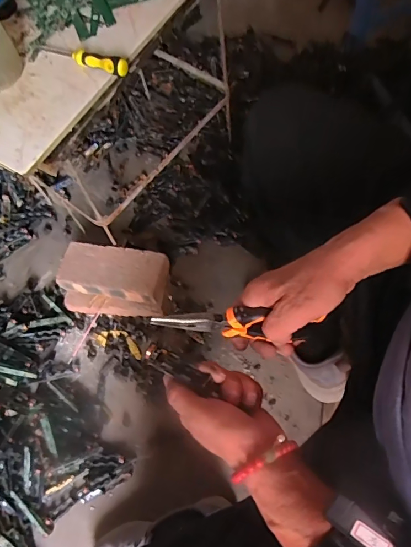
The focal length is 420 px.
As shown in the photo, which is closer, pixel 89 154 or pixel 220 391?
pixel 220 391

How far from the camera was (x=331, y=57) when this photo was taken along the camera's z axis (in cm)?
91.4

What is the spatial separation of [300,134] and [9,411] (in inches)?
28.16

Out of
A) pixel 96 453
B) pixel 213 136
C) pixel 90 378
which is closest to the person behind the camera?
pixel 96 453

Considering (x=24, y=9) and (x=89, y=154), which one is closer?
(x=24, y=9)

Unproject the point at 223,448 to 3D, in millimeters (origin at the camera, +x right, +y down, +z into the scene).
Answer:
(14, 142, 329)

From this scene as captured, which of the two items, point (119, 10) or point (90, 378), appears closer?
point (119, 10)

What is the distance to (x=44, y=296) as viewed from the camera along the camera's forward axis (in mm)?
911

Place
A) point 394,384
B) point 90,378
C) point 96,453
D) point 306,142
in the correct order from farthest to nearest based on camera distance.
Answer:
point 90,378
point 96,453
point 306,142
point 394,384

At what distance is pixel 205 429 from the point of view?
334 mm

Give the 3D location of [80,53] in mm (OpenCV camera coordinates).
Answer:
(-168, -292, 582)

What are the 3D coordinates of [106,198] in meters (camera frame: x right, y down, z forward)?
(-0.243, -0.182, 1.034)

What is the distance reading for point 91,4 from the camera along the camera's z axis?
633mm

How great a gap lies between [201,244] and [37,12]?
497 mm

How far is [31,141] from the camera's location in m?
0.546

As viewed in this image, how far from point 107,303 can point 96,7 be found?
50.5 cm

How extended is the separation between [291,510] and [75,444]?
0.569 metres

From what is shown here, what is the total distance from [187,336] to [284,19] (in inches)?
33.35

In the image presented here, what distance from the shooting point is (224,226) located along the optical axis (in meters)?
0.941

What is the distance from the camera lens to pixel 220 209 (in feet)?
3.140

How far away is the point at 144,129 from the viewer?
108.5 centimetres

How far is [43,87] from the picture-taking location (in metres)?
0.584

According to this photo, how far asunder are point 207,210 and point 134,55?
40.6cm
